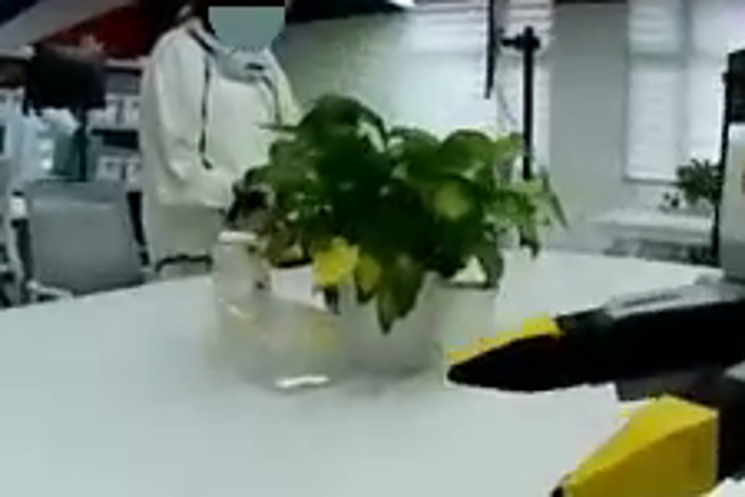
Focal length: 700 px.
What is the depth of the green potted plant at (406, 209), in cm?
84.3
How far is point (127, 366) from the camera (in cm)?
81.0
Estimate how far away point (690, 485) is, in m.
0.20
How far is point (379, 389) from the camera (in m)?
0.79
